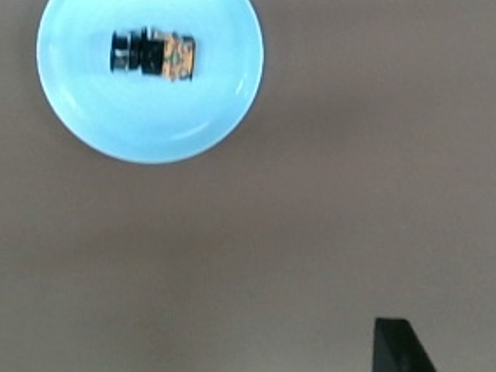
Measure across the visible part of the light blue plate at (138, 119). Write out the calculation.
Actual span ≈ 18.5 cm
Opposite edges: (37, 53), (262, 53)
Span in the image = 262 − 37 = 225 px
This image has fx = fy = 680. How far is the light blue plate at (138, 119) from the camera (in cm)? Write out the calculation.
Depth = focal length × actual span ÷ span in the image = 680 × 18.5 ÷ 225 = 55.9 cm
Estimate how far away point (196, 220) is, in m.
0.618
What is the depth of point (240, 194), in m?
0.613
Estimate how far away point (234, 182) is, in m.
0.609
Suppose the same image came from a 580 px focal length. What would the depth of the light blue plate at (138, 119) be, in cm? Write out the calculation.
Depth = focal length × actual span ÷ span in the image = 580 × 18.5 ÷ 225 = 47.7 cm
